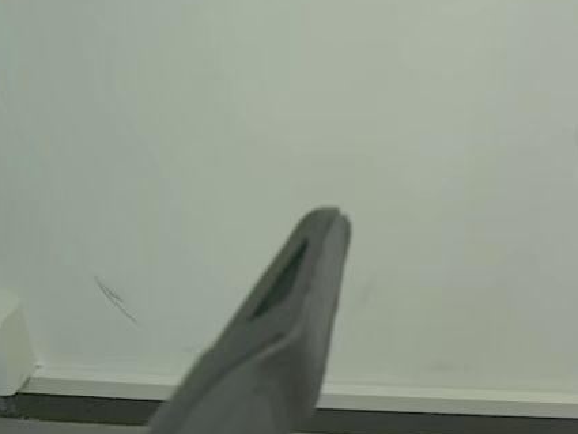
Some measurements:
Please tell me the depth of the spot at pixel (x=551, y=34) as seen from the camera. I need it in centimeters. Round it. 53
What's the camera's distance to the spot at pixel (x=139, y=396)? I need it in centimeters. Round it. 81
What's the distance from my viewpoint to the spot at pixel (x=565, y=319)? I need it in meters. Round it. 0.66
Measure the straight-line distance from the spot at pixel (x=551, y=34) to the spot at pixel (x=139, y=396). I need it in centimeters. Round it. 59
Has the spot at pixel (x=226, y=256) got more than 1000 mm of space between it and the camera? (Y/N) N.
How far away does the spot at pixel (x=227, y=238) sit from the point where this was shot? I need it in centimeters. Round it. 70
